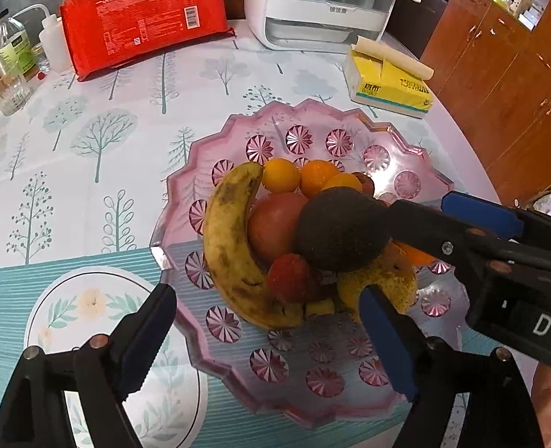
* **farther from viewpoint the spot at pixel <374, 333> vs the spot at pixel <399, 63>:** The spot at pixel <399, 63>
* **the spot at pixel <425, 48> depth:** 151 cm
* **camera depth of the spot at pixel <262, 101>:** 33 cm
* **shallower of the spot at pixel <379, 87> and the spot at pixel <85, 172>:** The spot at pixel <85, 172>
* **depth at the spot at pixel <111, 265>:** 21 cm
